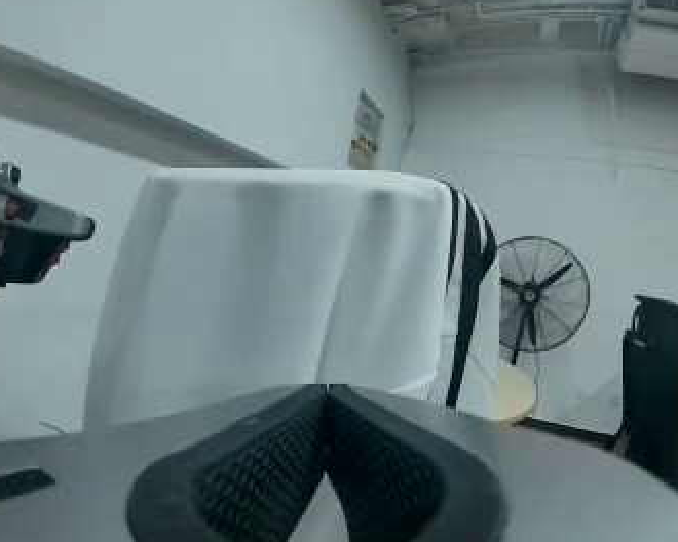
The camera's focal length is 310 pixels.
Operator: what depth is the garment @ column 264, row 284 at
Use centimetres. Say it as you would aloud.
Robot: Fourteen centimetres
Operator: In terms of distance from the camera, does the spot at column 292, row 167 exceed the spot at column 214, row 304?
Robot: Yep
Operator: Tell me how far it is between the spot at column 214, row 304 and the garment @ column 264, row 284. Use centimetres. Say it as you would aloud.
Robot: Three centimetres
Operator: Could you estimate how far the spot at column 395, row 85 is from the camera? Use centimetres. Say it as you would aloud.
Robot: Two hundred forty centimetres
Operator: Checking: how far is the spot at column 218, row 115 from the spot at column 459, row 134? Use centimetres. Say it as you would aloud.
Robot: Two hundred nineteen centimetres
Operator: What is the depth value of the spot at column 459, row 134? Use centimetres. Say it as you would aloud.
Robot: Two hundred fifty-one centimetres
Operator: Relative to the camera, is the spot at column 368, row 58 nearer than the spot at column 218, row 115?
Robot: Nope
